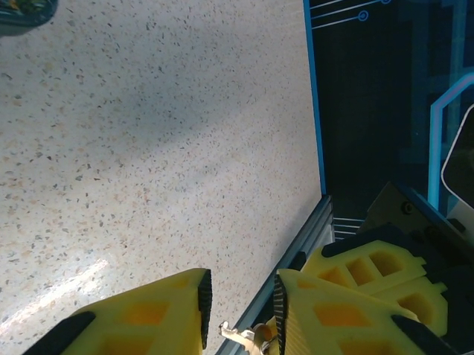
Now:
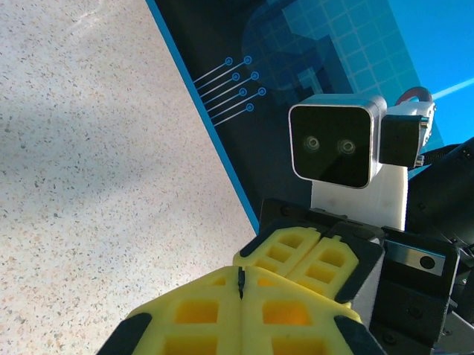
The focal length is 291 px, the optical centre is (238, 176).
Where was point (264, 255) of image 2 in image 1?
moved
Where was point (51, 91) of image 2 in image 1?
out of view
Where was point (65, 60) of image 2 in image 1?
out of view
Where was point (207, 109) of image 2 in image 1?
[311, 6]
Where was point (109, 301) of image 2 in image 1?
[189, 175]
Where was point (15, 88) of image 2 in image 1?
out of view
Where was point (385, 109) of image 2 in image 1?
out of view
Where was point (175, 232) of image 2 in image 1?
[255, 130]
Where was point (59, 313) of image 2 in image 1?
[149, 170]
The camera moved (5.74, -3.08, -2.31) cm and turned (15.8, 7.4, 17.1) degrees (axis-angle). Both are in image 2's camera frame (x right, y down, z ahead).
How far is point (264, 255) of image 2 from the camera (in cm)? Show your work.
In image 1: it moved, so can't triangulate
Depth by eye ≈ 12.5 cm
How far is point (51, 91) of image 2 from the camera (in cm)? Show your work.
In image 1: out of view, so can't triangulate
Depth by eye ≈ 30.6 cm
